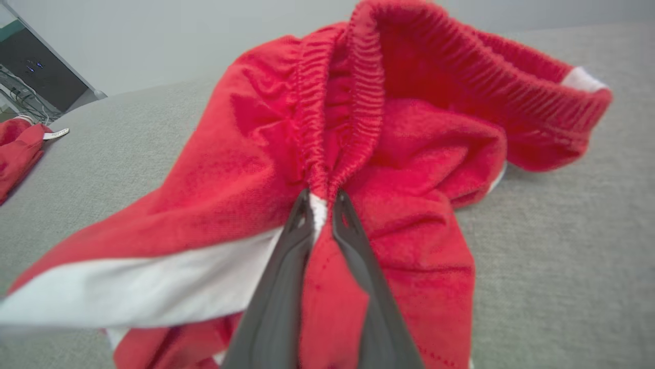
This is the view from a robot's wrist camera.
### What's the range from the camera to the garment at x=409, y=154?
10.6 centimeters.

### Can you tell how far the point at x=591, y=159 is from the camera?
12.0 centimeters.

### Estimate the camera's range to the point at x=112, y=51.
68.0 centimeters.

